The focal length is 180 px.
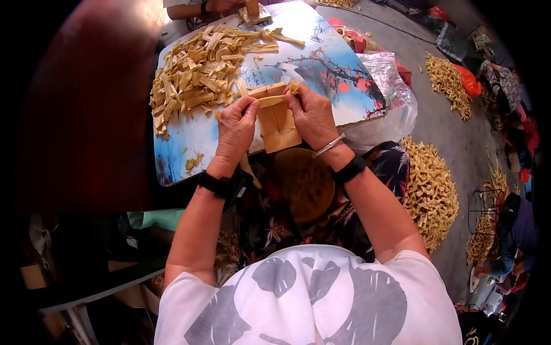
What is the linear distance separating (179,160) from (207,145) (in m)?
0.083

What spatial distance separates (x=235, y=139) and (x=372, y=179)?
228mm

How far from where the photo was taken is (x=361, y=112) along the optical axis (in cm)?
33.2

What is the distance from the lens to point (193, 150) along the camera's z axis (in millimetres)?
370

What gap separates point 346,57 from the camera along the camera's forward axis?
0.343m

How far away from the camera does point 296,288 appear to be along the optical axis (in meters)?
0.215

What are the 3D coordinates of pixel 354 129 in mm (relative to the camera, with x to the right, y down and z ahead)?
(207, -153, 412)

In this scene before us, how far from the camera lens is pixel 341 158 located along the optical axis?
0.851 ft

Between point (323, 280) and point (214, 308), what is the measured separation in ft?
0.539

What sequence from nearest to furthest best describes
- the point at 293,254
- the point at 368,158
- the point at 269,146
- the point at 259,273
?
the point at 259,273
the point at 293,254
the point at 269,146
the point at 368,158

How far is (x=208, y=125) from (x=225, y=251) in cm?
63.6

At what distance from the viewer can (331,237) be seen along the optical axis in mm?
447

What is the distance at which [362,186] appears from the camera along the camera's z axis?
255 millimetres

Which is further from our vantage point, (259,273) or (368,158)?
(368,158)

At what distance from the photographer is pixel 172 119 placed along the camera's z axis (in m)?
0.382

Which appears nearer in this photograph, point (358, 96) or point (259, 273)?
point (259, 273)

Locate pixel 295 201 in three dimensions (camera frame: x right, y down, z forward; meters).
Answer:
(0.071, 0.047, 0.623)

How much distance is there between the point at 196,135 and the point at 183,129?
46mm

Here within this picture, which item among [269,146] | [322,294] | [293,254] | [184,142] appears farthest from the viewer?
[184,142]

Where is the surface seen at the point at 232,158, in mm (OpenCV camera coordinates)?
(-68, -46, 276)

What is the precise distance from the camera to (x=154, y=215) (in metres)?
0.566

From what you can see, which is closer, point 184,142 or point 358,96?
point 358,96

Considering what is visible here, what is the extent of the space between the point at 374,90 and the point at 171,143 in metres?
0.517
